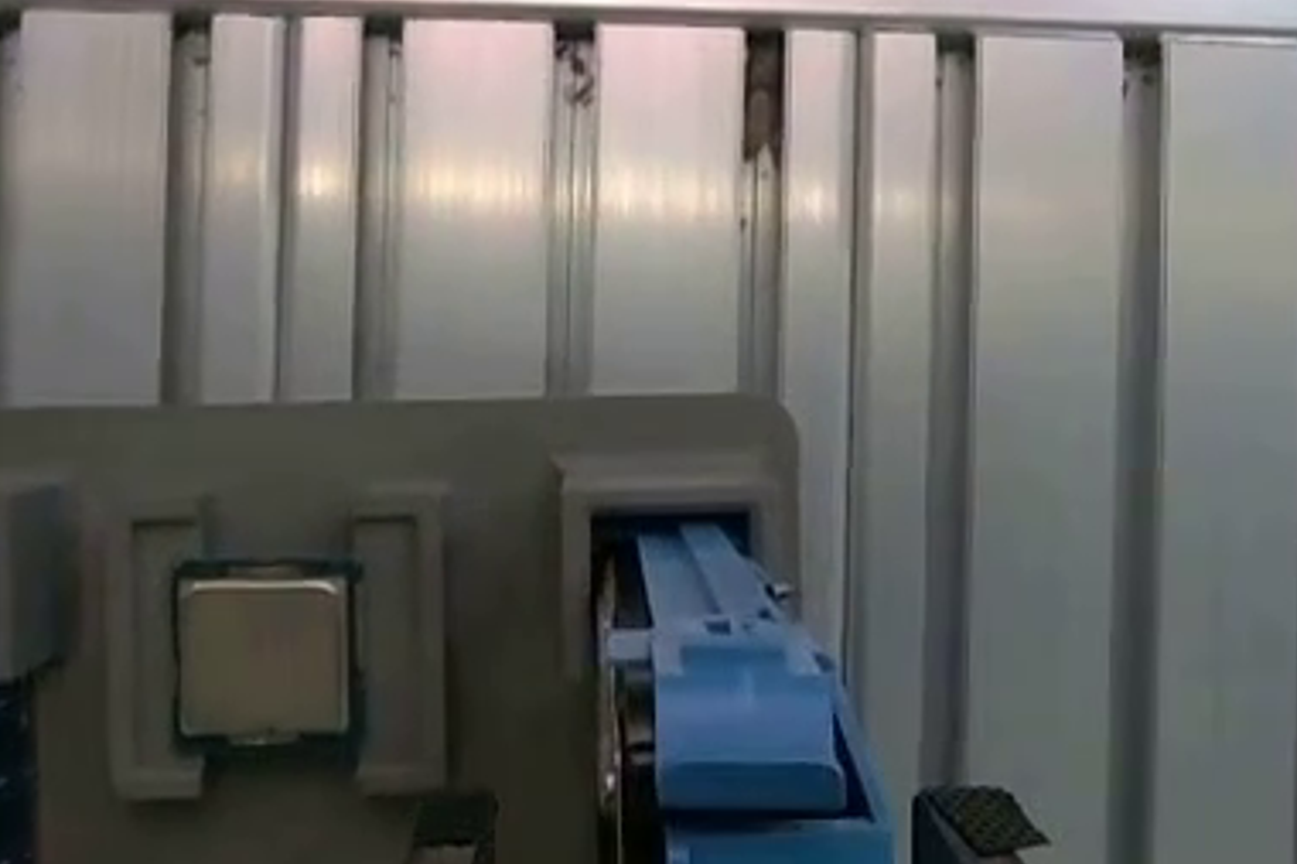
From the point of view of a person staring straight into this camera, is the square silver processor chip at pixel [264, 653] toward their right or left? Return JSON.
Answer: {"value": "right"}
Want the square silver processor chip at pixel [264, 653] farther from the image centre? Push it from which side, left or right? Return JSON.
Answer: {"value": "right"}
